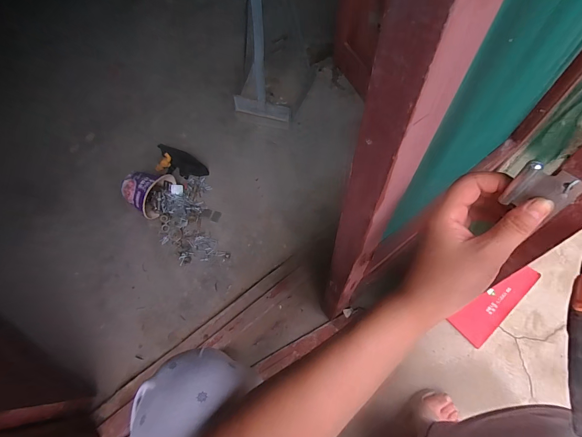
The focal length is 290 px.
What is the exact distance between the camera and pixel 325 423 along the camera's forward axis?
25.3cm

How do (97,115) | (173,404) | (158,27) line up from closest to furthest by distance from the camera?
(173,404), (97,115), (158,27)

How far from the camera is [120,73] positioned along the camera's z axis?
1239mm

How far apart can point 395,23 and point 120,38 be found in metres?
1.594

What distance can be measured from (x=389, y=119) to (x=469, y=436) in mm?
404

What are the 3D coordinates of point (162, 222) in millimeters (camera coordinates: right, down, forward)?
(-406, 13, 922)

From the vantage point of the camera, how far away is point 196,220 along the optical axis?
929 mm

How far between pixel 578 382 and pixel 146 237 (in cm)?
96.5

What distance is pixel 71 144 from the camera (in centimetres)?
105.1

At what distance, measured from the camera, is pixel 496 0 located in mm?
153

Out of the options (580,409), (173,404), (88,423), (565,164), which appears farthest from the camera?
(88,423)

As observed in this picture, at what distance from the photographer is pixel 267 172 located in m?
1.017

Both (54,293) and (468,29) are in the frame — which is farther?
(54,293)

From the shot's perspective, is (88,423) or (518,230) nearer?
(518,230)

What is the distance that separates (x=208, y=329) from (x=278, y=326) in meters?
0.183

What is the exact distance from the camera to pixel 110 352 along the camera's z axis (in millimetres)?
806

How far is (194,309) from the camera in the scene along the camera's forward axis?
32.06 inches

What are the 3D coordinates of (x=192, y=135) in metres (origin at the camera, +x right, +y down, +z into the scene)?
(-0.378, -0.319, 1.115)

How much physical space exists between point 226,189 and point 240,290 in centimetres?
35.7

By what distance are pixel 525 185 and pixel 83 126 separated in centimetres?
130.5

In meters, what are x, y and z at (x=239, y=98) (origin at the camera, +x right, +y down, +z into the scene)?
(-0.192, -0.443, 1.077)

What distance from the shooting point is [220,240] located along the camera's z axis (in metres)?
0.903

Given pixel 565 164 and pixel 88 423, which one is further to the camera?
pixel 88 423
